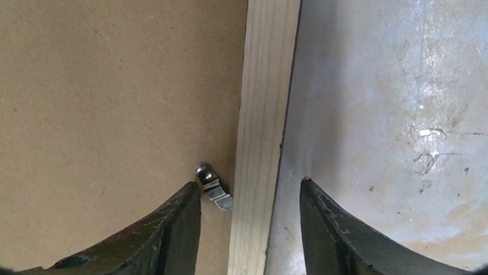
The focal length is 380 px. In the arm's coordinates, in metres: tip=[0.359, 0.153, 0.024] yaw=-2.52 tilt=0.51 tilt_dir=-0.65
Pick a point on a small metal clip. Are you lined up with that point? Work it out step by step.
Small metal clip: at (207, 177)
Where the gripper would land: (250, 188)
Error right in the picture: about -0.018 m
Error up in the picture: about 0.002 m
Picture right, in the arm's axes = (cos(yaw), sin(yaw)) = (cos(-2.52), sin(-2.52)) = (-0.813, -0.582)
Picture up, in the arm's axes = (-sin(yaw), cos(yaw)) = (0.582, -0.813)
Move = error right * picture right + error up * picture up = -0.018 * (-0.813, -0.582) + 0.002 * (0.582, -0.813) = (0.016, 0.009) m
New position = tip + move = (0.359, 0.153) + (0.016, 0.009) = (0.375, 0.162) m
Distance to move = sqrt(0.016^2 + 0.009^2) = 0.018 m
Lined up (within 0.02 m)? 0.018 < 0.02, so yes
